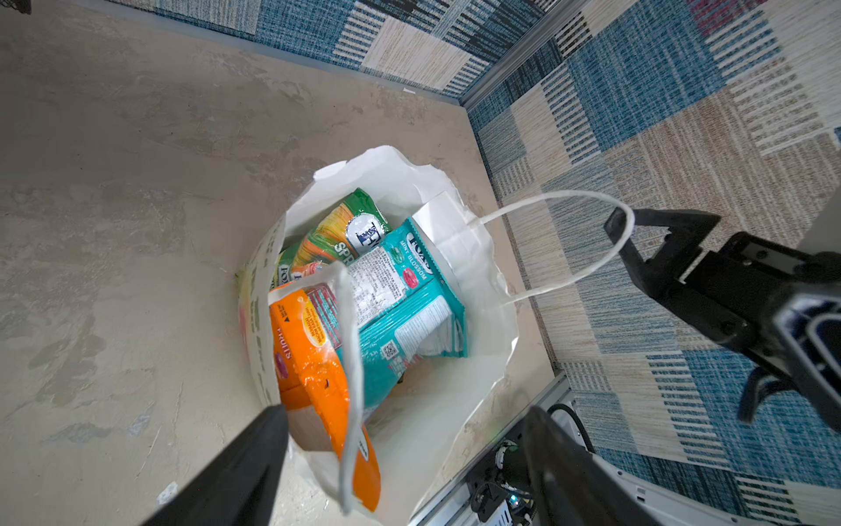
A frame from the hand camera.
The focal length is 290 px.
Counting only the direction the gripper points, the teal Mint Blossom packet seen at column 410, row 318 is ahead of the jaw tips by 6.6 inches.
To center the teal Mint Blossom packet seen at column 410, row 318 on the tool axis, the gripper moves 0.1 inches to the right and 3.6 inches down.
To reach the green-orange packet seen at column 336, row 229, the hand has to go left.
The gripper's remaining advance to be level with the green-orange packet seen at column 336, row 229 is 7.7 inches.
